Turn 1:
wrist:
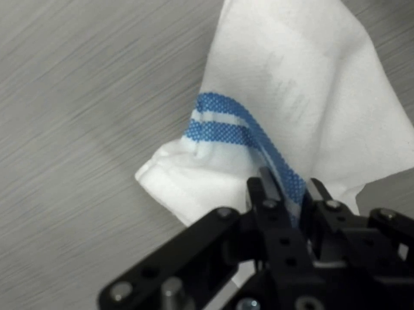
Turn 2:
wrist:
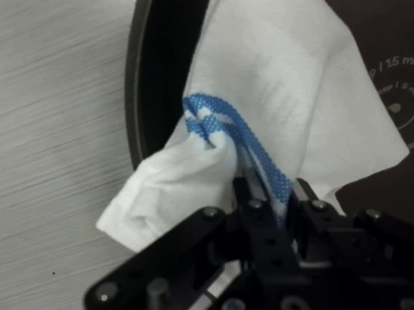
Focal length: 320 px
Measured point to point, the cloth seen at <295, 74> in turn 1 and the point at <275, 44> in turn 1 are 1.7 centimeters apart.
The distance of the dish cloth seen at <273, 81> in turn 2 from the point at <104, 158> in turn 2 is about 13.0 centimeters.
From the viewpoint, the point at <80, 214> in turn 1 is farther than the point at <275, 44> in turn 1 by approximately 12.2 centimeters.
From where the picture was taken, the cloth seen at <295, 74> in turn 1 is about 14.8 centimeters away.
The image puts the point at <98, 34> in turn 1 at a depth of 20.1 centimeters.
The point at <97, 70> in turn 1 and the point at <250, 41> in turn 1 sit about 11.1 centimeters from each other.
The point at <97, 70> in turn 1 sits 21.2 centimeters from the camera.
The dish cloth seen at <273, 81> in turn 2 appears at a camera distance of 15.1 centimeters.
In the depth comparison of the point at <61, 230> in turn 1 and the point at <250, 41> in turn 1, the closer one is the point at <250, 41> in turn 1.
